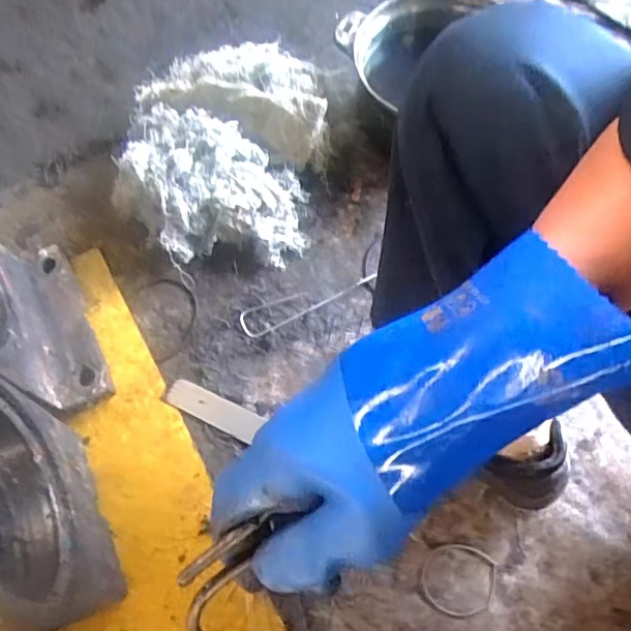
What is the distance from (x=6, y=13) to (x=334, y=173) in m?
0.65

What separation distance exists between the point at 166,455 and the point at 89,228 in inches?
13.83

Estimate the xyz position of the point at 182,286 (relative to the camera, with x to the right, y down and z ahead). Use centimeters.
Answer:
(-17.8, -3.9, 79.7)

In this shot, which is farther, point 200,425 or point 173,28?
point 173,28

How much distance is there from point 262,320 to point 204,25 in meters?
0.54

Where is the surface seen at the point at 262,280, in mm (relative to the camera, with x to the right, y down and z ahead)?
(-71, -46, 790)

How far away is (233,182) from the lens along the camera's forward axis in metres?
0.76

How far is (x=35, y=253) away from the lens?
0.81 m

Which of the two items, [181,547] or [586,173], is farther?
[181,547]

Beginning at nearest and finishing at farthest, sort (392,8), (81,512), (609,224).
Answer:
(609,224), (81,512), (392,8)

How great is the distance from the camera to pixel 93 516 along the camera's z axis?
637mm

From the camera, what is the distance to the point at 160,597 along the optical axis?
2.113ft

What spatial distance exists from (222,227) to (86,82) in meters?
0.39

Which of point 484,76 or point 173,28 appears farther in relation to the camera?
point 173,28

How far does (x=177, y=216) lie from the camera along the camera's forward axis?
0.75 metres

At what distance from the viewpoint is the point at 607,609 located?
627 millimetres

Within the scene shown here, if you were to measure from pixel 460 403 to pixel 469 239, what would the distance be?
0.15m

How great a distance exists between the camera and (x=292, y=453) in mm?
262

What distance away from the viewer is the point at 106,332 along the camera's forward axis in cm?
76.6

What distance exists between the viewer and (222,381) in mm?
738

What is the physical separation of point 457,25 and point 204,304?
0.51 m

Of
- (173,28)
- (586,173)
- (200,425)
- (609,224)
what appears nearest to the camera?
(609,224)

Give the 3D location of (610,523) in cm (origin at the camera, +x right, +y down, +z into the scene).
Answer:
(32.7, 23.1, 66.0)
